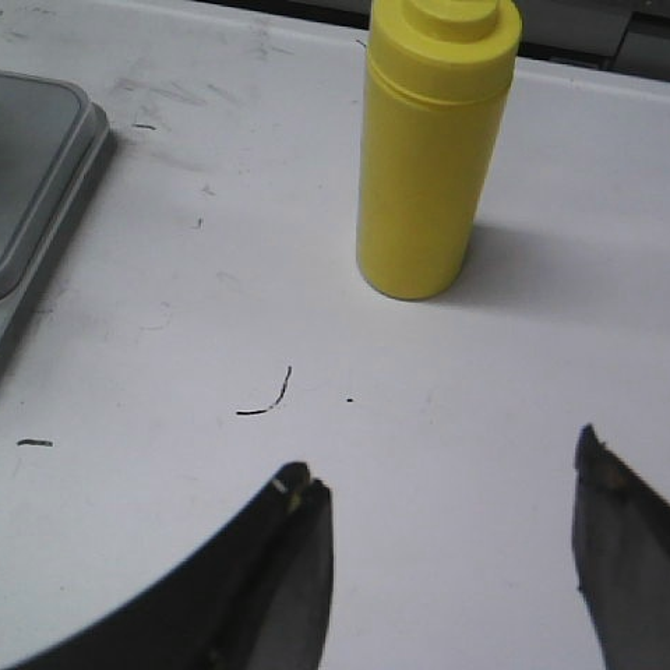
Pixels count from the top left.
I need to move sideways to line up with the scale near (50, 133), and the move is 8.4 in left.
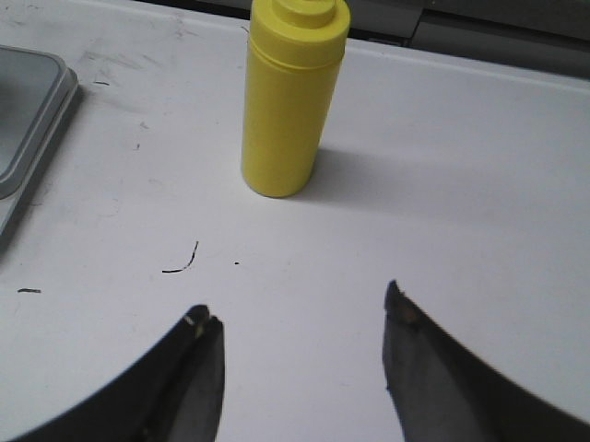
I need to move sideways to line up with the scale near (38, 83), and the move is 8.4 in left.
